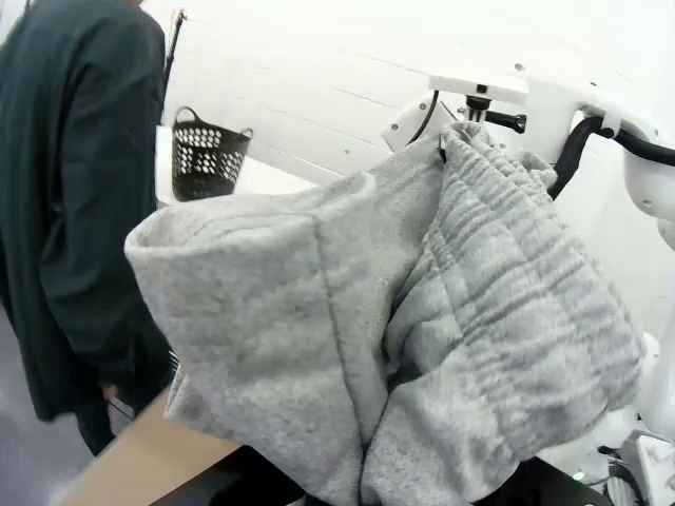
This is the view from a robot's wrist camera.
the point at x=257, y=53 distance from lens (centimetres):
165.0
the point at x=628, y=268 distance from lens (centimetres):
144.5
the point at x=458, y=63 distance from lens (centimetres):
144.1
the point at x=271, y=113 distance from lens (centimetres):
174.9
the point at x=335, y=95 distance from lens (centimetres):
163.5
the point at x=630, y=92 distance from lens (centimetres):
119.9
